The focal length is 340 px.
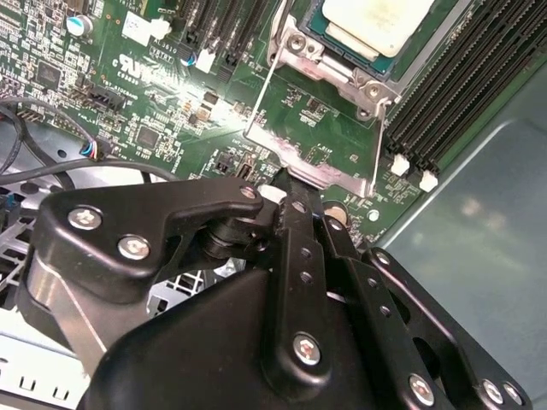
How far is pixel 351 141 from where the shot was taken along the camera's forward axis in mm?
194

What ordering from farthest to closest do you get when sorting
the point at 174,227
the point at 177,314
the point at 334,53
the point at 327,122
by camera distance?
the point at 327,122 > the point at 334,53 > the point at 174,227 > the point at 177,314

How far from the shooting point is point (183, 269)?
0.10m

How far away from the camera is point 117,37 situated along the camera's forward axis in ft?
0.55

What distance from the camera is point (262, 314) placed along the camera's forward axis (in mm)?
73

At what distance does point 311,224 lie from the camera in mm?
117

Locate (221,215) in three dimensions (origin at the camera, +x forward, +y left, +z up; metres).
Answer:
(0.102, 0.015, -0.004)

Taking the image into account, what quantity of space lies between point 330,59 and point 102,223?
137mm

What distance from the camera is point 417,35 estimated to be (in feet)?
0.53

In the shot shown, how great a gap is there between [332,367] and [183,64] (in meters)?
0.16

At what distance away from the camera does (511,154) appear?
176 millimetres

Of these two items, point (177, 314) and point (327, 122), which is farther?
point (327, 122)

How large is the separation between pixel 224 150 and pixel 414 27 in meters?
0.12

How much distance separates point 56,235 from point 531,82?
214 mm

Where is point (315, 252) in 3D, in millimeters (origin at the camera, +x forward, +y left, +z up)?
(96, -12, -14)

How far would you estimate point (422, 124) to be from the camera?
7.24 inches

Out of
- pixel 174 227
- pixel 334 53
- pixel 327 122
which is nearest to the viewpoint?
pixel 174 227

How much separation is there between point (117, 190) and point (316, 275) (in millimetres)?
53

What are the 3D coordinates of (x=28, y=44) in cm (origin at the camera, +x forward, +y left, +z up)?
(17.1, 12.4, 8.1)

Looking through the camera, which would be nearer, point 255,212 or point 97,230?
point 97,230

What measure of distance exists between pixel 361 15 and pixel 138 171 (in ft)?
0.53

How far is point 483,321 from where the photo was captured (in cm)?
26.3

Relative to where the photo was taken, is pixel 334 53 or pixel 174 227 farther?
pixel 334 53
